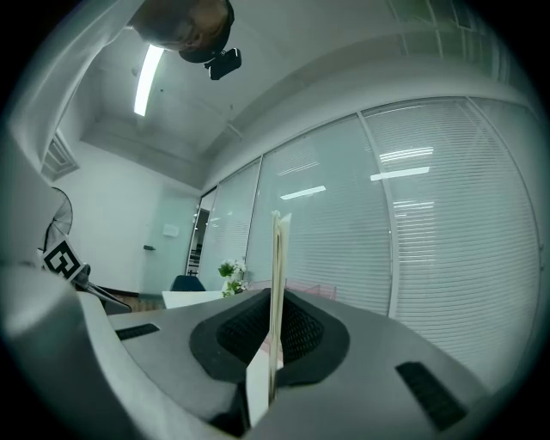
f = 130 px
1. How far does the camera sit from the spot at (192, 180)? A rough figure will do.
276 cm
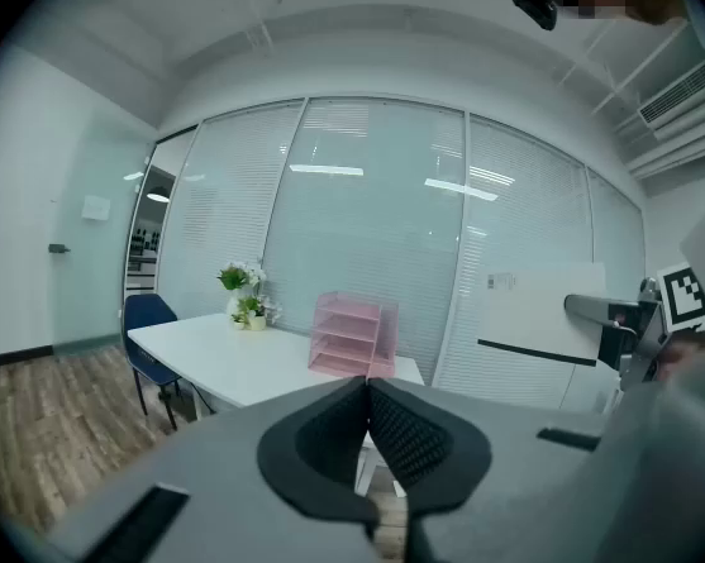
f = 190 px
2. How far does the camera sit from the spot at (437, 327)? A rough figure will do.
93 cm
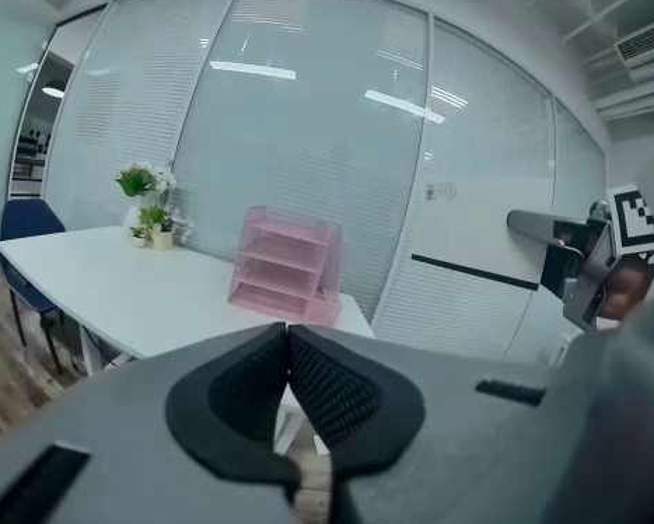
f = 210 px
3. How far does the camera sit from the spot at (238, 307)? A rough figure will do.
57 cm
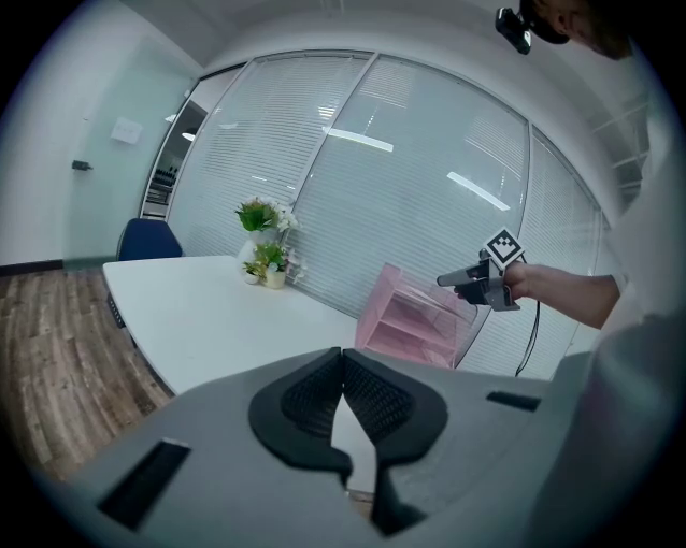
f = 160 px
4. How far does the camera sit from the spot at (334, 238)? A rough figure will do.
71 cm
